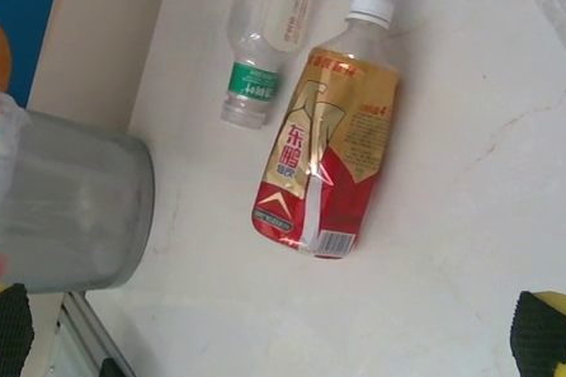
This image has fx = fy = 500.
Prompt: Which sideways direction is away from the gold-and-red bottle at (325, 151) for the gripper, left or right?
[a] right
[b] left
Response: b

Prompt: Given the fingertips' 0.8 metres straight-line range, does the green-capped bottle at (270, 5) lie out of range?
[a] No
[b] Yes
Response: a

Prompt: Ignoring left and right, is the green-capped bottle at (270, 5) up or down from the gold-and-red bottle at (325, 151) in the picture?
[a] down
[b] up
Response: b

Prompt: Picture the gripper moving 0.1 metres forward the way it points: would its fingertips end up past the gold-and-red bottle at (325, 151)?
[a] Yes
[b] No
Response: b

